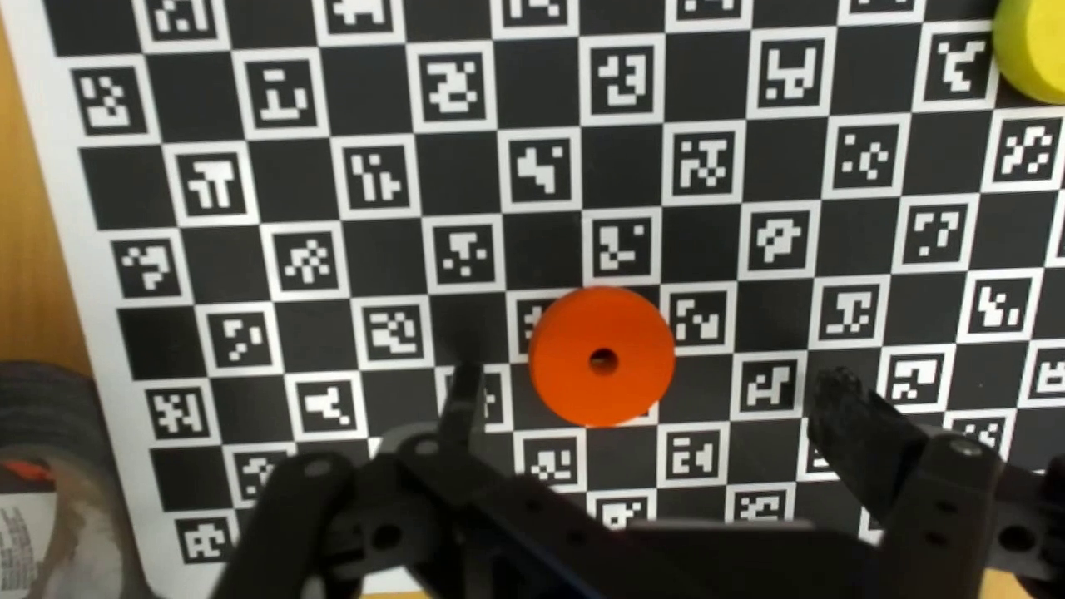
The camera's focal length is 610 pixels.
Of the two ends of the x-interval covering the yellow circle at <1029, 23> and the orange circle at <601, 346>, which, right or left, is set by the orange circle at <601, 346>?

left

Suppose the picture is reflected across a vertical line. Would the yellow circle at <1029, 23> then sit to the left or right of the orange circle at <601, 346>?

left

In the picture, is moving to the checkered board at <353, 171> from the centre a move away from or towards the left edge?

towards

